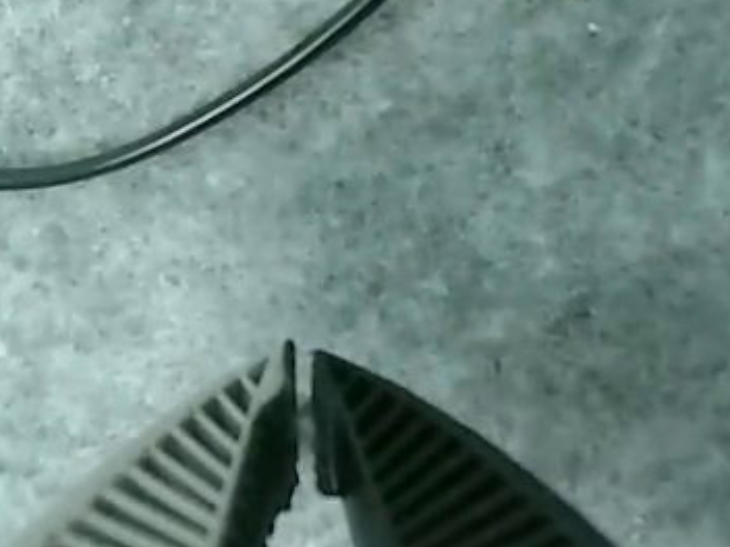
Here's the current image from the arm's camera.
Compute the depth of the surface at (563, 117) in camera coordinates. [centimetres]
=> ~12.6 centimetres
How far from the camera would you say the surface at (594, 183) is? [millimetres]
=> ~125 millimetres
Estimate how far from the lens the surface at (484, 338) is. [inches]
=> ~5.1 inches
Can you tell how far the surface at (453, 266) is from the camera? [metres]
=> ~0.131 metres
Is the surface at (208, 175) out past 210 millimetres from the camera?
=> No
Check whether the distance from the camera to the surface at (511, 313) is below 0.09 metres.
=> No
